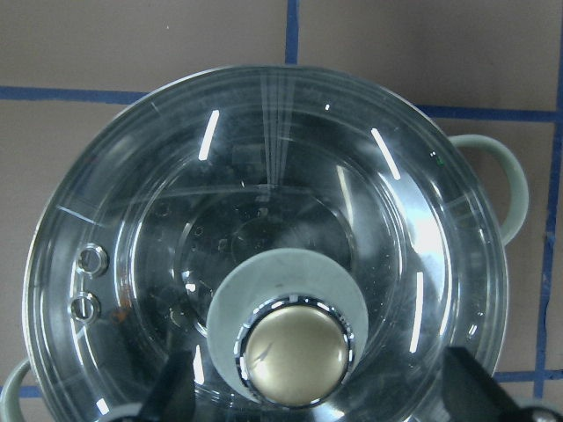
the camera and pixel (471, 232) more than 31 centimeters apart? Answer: Nope
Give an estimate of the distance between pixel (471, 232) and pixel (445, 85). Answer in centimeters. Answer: Around 17.3 centimeters
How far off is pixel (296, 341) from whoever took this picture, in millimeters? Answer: Around 149 millimeters
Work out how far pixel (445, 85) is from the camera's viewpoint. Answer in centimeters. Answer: Around 34.1 centimeters
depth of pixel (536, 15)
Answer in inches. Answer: Around 13.5 inches
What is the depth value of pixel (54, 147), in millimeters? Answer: Around 315 millimeters
